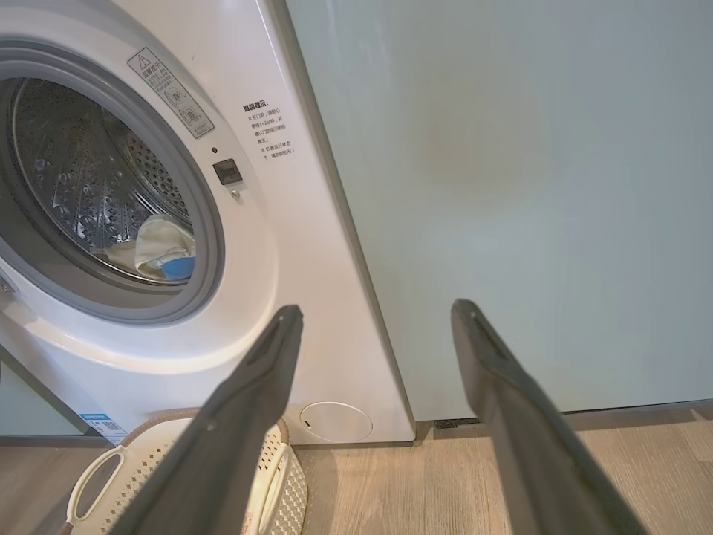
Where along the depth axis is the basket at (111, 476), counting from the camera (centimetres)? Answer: The basket at (111, 476) sits about 52.0 cm away.
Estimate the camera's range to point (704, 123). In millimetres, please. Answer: Point (704, 123) sits about 252 mm away.
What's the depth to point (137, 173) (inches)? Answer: Roughly 28.9 in from the viewpoint.
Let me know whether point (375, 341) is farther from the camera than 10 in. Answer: Yes
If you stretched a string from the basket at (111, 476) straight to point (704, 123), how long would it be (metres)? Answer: roughly 0.790 m
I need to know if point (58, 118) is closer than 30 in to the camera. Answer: Yes
